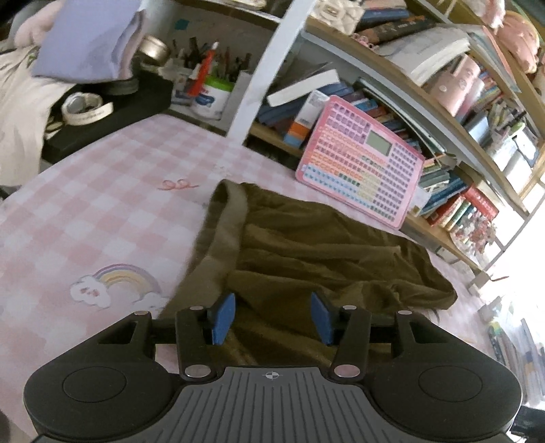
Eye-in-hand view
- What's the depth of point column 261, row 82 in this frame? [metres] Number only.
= 0.453
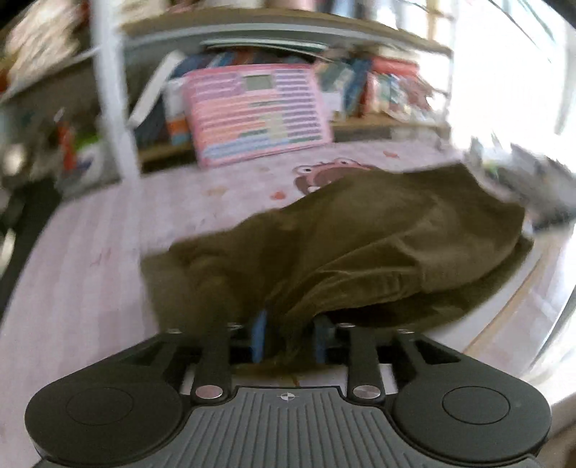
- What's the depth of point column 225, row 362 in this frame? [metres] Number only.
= 0.073
